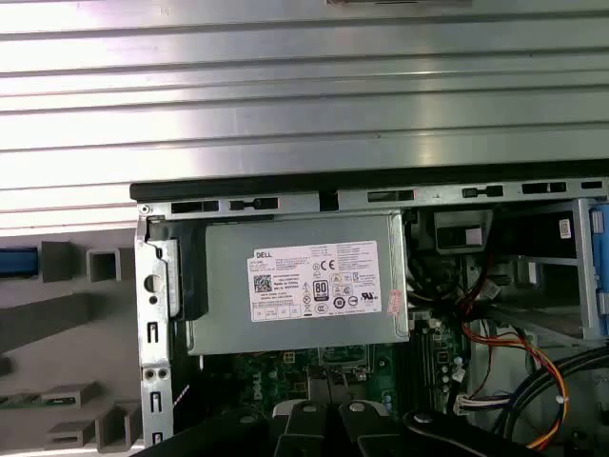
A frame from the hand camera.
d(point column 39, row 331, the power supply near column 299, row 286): 22.8cm
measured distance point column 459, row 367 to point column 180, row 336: 26.4cm
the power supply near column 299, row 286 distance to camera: 22.2cm
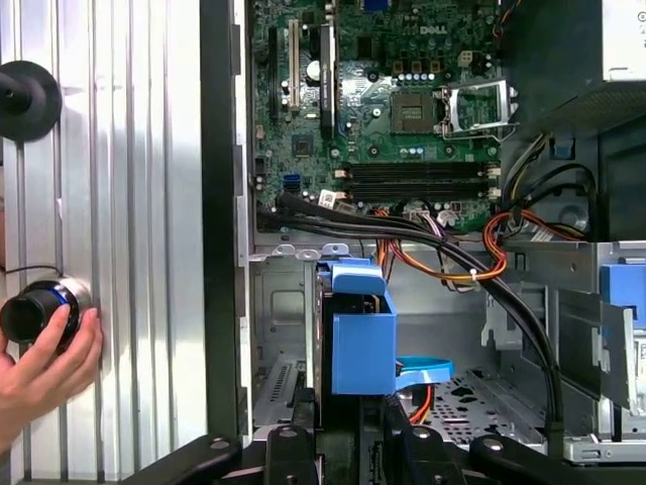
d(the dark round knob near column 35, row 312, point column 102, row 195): 13.1cm
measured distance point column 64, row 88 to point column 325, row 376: 45.1cm
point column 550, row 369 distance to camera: 28.1cm
